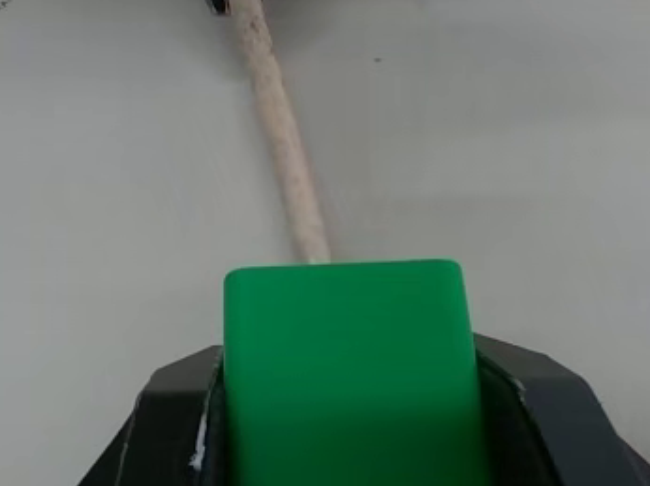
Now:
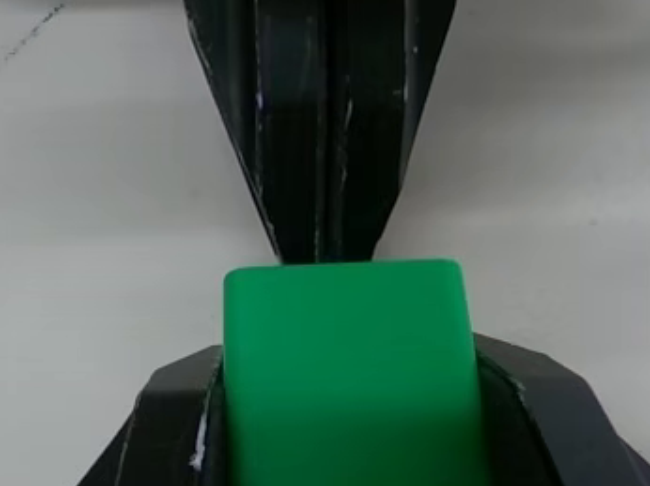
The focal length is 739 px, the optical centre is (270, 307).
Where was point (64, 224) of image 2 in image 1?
[11, 216]
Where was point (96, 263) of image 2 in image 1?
[42, 255]
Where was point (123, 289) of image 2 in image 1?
[68, 281]
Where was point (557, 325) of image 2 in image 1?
[499, 310]
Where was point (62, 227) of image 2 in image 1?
[9, 220]
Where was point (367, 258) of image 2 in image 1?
moved
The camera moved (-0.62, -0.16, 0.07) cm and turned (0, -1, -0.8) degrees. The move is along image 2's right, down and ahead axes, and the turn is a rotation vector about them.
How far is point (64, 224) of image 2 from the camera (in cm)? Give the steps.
Same point in image 1: (11, 216)
Lens distortion: small
Corrected for the turn = (11, 216) rotated by (0, 1, 0.8) degrees = (27, 213)
Disparity in x = 27 - 64 = -37 px
Pixels from centre = 27 - 270 = -243 px
Depth = (focal length * move right - pixels from centre * move ahead) / disparity = (739 * (-0.62) - (-243) * 0.07) / (-37) = (-458.18 - (-17.01)) / (-37) = -441.17 / (-37) = 11.9 cm
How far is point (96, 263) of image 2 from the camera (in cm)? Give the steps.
Same point in image 1: (42, 255)
Lens distortion: small
Corrected for the turn = (42, 255) rotated by (0, 1, 0.8) degrees = (57, 252)
Disparity in x = 57 - 96 = -39 px
Pixels from centre = 57 - 270 = -213 px
Depth = (focal length * move right - pixels from centre * move ahead) / disparity = (739 * (-0.62) - (-213) * 0.07) / (-39) = (-458.18 - (-14.91)) / (-39) = -443.27 / (-39) = 11.4 cm
